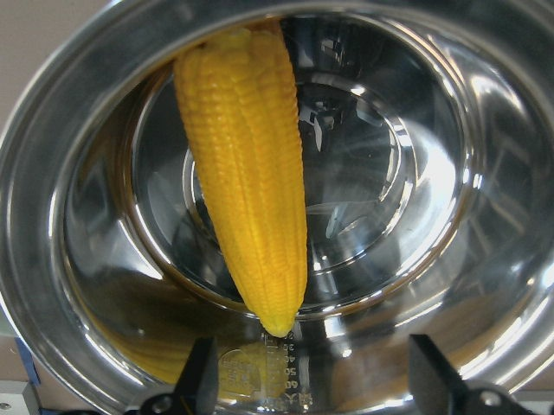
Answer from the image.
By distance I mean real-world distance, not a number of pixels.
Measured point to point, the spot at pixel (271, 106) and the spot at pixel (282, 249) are 0.07 meters apart.
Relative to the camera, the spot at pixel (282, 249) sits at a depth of 0.20 meters.
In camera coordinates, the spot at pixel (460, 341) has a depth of 0.21 meters.
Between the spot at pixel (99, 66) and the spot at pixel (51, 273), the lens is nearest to the spot at pixel (99, 66).
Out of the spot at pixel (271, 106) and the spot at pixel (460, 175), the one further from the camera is the spot at pixel (460, 175).
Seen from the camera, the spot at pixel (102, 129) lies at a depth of 0.17 meters.
